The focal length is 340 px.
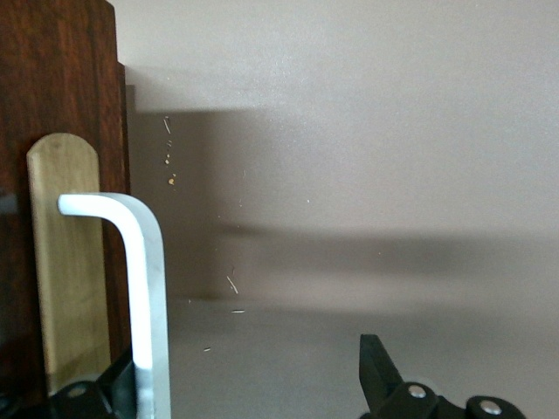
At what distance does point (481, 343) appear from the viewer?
264 mm

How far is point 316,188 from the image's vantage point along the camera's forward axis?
0.877 feet

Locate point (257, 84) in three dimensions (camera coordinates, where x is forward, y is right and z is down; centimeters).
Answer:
(26.3, -1.9, -10.1)

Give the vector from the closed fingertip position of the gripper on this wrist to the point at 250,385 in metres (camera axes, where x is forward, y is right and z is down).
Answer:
(0.135, -0.018, 0.091)

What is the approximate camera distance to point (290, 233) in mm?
275

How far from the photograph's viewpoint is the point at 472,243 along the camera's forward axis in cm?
25.5

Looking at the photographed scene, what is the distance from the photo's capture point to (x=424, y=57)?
24.2 centimetres

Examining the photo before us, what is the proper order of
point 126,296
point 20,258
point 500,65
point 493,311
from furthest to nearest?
point 493,311
point 500,65
point 126,296
point 20,258

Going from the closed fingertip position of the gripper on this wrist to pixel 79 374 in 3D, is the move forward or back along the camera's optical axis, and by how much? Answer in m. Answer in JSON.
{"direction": "back", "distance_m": 0.019}

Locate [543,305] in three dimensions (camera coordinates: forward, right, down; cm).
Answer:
(25.4, 19.8, 7.0)

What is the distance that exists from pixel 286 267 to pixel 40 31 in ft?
0.695

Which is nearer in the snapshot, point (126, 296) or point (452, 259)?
point (126, 296)

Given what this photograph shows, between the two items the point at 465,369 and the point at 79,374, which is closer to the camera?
the point at 79,374

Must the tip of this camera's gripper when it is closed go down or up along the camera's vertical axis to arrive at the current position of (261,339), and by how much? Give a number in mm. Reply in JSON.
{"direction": "down", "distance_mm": 47}

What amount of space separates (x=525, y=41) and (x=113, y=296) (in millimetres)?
305

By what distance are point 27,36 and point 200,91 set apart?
0.145 meters

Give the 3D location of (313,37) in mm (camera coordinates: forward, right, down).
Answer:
(252, 23, -132)

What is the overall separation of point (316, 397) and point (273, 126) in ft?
0.763

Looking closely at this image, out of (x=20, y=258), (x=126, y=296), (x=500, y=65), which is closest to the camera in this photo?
(x=20, y=258)

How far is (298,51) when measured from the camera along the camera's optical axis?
0.255m

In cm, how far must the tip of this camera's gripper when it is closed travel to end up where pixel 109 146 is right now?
12.4

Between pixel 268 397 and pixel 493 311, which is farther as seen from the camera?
pixel 268 397

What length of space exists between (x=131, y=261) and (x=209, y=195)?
16.0cm

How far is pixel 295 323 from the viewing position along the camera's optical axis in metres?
0.285

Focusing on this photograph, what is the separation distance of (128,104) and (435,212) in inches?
10.30

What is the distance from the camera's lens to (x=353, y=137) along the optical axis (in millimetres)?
258

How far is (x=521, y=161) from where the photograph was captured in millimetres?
242
